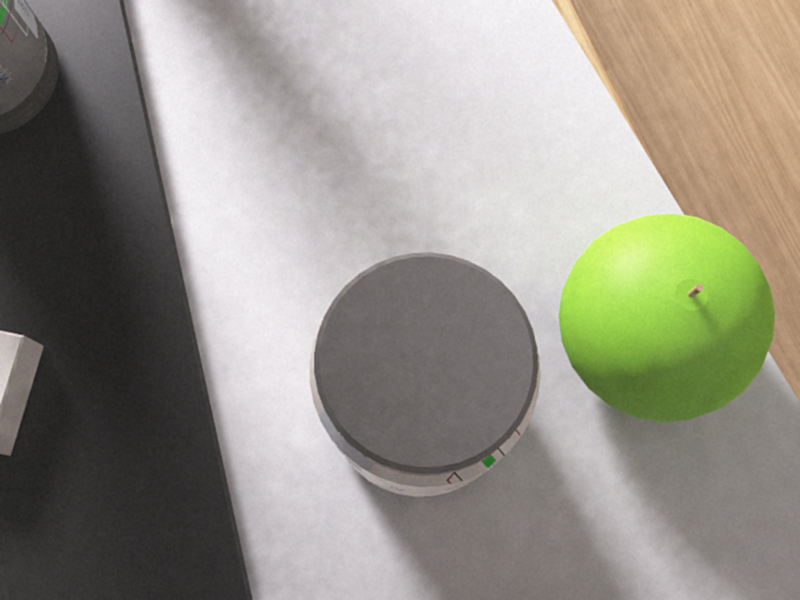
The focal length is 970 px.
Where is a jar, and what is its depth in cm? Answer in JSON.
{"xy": [424, 372], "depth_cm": 30.9}
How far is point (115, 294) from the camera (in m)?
0.41
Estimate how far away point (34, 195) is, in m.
0.42
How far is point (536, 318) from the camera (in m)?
0.42
